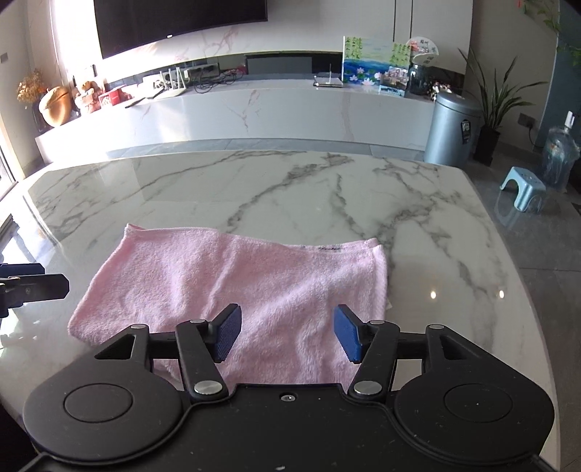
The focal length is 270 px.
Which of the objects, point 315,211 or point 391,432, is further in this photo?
point 315,211

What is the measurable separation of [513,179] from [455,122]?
1.555 feet

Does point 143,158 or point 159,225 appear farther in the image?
point 143,158

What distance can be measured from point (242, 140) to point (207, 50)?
2.091 feet

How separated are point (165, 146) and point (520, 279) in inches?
67.68

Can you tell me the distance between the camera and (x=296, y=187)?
399 mm

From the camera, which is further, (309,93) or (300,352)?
(309,93)

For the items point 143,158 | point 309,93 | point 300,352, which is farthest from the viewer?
point 309,93

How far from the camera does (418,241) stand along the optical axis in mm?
320

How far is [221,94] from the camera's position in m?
1.243

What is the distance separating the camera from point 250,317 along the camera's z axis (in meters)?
0.234

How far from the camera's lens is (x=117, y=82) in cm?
138.8

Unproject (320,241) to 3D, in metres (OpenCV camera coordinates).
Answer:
(0.036, -0.005, 0.323)

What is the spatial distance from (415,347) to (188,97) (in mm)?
1568

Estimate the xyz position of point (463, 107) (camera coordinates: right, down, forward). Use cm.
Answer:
(77.1, -60.9, 90.6)

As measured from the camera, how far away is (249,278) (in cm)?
26.5

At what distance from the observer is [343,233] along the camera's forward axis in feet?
1.088

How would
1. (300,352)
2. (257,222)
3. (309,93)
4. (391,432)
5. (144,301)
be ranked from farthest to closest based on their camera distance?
(309,93), (257,222), (144,301), (300,352), (391,432)

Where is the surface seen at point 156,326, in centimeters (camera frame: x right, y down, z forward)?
(-12.2, 7.4, 21.9)

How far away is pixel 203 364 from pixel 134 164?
1.854 ft

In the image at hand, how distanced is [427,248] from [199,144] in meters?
1.422

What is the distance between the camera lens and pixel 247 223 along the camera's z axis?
0.348 metres

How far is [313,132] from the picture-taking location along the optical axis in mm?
1354
